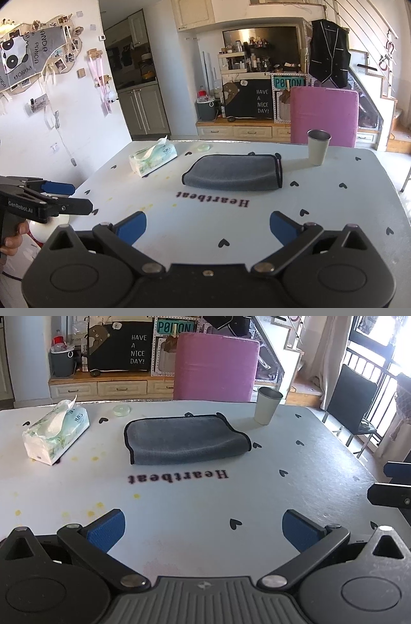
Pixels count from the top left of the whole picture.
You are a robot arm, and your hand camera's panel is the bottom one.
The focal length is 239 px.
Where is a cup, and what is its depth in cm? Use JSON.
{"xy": [266, 409], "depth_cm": 70.5}
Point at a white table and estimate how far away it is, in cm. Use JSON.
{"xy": [172, 504], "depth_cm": 44.9}
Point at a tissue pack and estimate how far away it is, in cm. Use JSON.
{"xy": [55, 430], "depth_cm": 46.5}
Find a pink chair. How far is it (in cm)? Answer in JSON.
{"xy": [215, 370], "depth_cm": 196.6}
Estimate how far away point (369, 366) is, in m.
2.210
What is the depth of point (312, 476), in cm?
57.8
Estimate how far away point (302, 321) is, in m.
2.059
